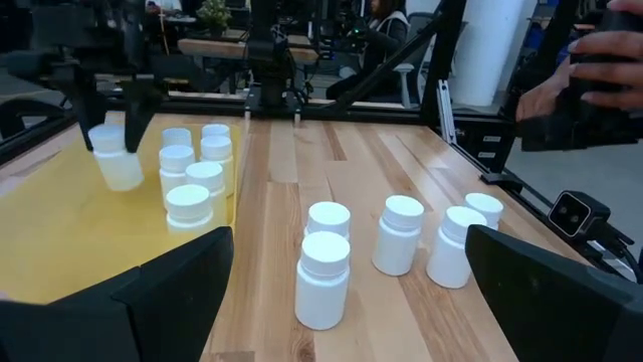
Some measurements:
### Is the gripper more to the left than the bottle at (x=116, y=161) is?
A: No
B: Yes
A

### If we only count the gripper's forward direction, how far is the bottle at (x=116, y=161) from the fingertips?
A: 36 centimetres
B: 24 centimetres
C: 11 centimetres
D: 16 centimetres
B

